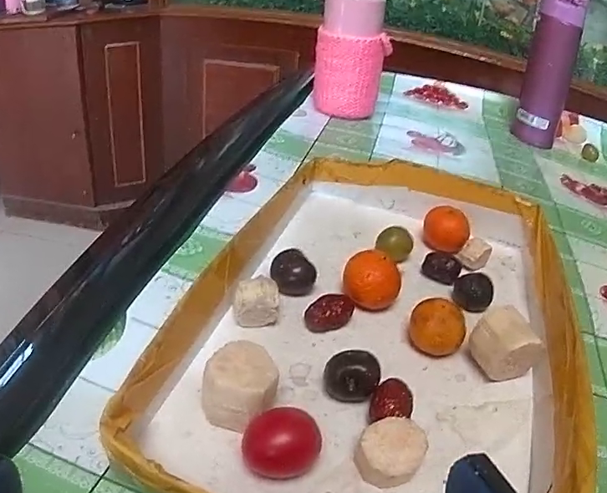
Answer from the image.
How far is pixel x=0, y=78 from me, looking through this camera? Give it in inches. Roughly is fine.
About 54 in from the camera.
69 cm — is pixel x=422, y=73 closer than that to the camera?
no
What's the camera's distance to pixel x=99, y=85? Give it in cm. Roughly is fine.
Somewhere near 138 cm.
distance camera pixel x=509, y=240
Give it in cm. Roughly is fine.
Around 38 cm.
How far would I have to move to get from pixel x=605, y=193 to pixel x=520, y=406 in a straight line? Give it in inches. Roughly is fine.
Somewhere around 16 in.
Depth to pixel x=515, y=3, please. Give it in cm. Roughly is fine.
Roughly 125 cm.
